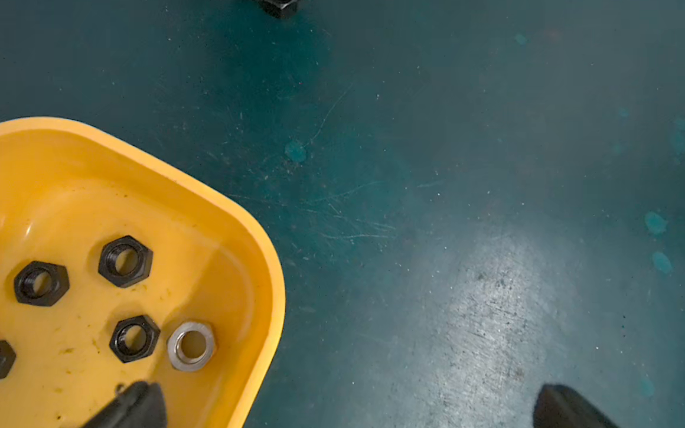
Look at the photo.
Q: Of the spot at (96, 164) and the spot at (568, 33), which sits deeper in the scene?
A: the spot at (568, 33)
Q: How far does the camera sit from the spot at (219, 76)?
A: 0.262 m
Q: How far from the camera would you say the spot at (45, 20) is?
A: 0.249 m
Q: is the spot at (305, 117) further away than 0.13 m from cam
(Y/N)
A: Y
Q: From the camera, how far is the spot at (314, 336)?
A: 0.243 m
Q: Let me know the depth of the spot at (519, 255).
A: 0.276 m
